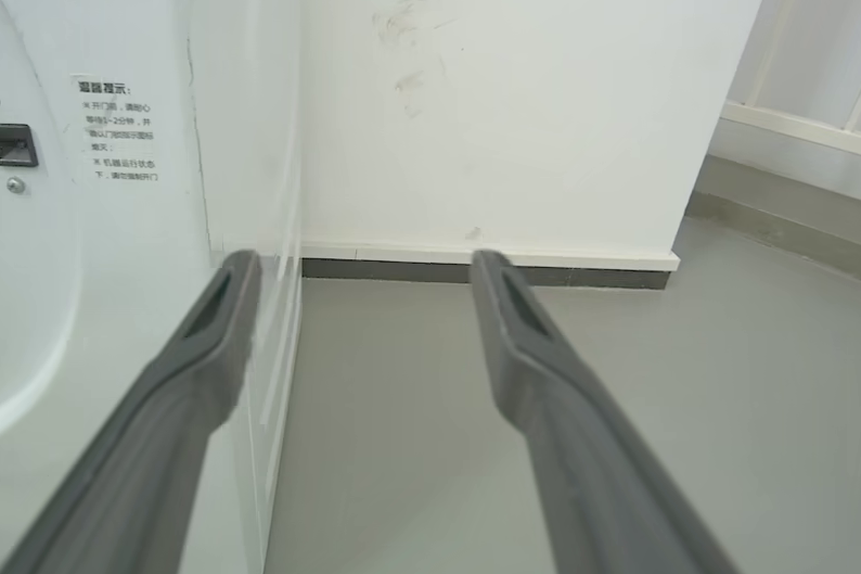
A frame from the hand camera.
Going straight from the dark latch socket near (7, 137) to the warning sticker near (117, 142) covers 7 cm.
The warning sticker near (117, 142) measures 3 cm across.
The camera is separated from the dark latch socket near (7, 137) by 27 cm.
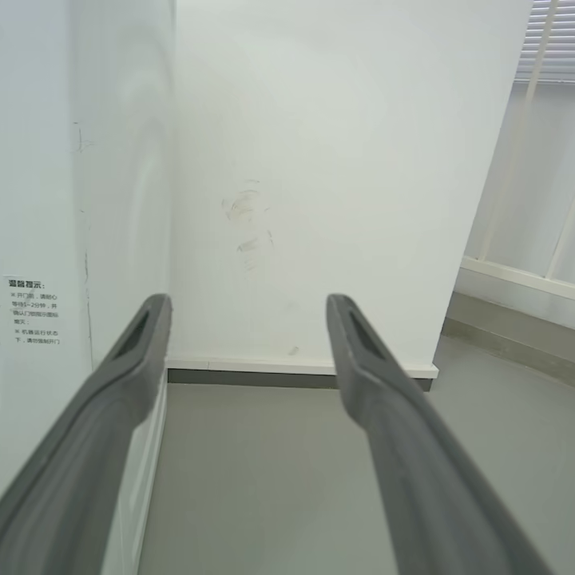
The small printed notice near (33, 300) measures 3 cm across.
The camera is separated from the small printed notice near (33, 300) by 26 cm.
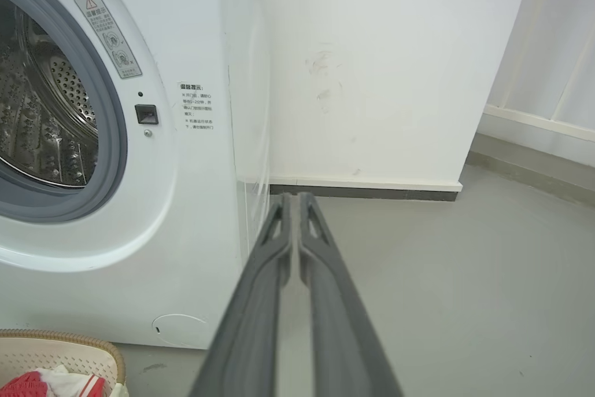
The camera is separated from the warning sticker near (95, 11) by 27 cm.
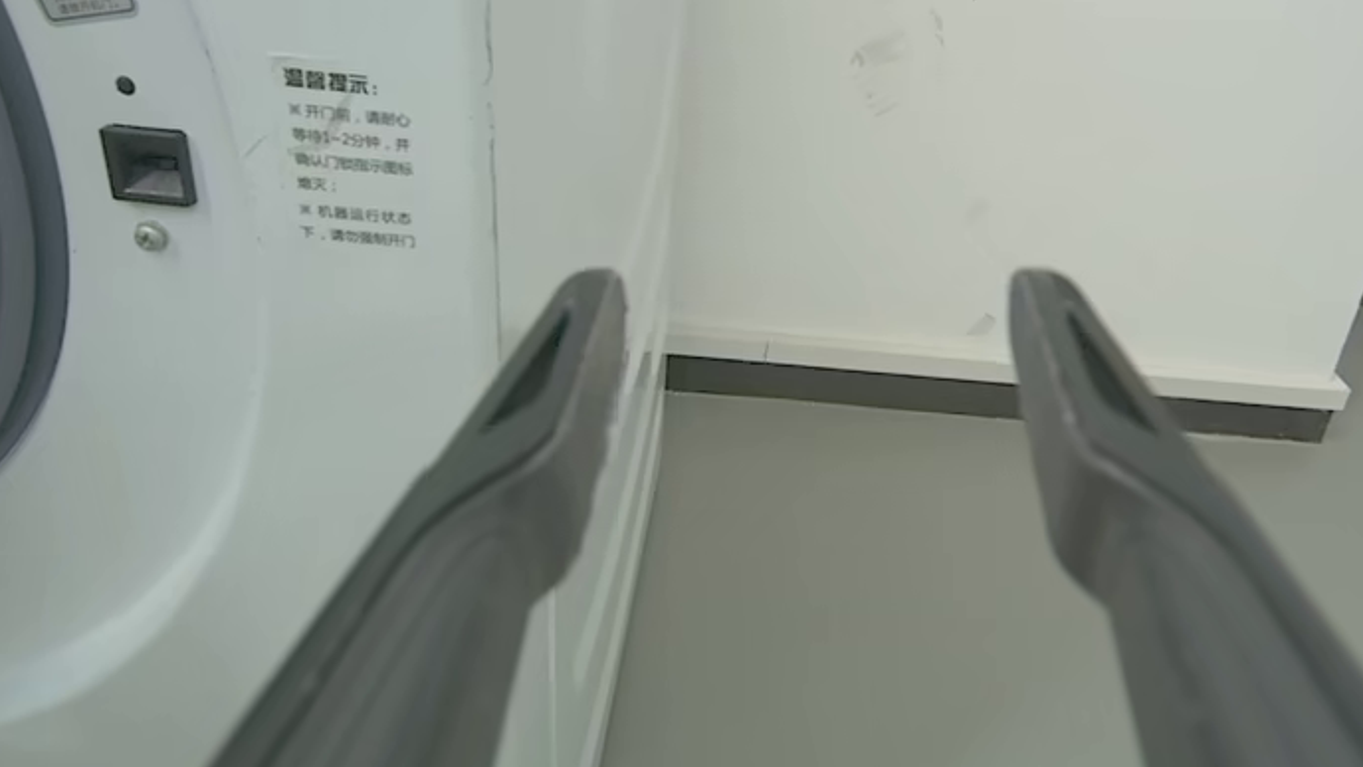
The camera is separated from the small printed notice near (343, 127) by 25 cm.
